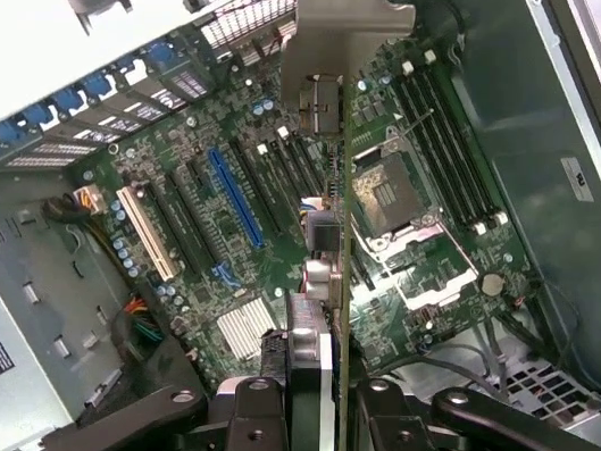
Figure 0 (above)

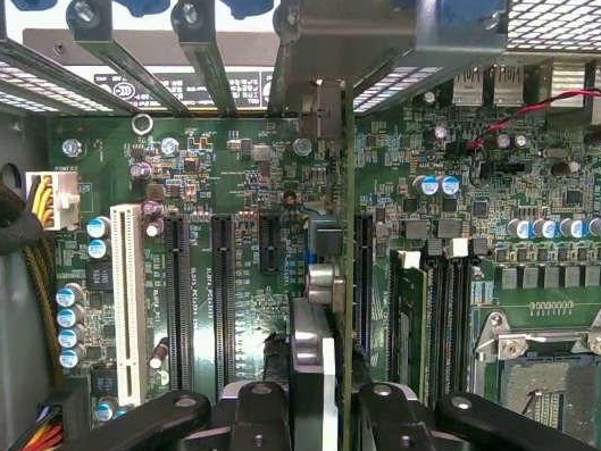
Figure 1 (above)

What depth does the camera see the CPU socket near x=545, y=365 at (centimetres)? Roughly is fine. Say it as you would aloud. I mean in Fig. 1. Twenty-two centimetres.
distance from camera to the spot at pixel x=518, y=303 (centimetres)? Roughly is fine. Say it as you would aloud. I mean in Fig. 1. Twenty-two centimetres.
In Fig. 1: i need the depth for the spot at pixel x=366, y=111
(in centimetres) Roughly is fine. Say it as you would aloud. Nineteen centimetres.
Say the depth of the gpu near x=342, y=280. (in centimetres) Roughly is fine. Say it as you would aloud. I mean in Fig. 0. Thirteen centimetres.
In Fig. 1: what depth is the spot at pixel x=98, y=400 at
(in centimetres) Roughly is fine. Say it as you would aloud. Twenty centimetres.
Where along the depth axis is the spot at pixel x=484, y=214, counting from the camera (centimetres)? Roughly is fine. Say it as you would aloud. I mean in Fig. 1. Twenty-one centimetres.
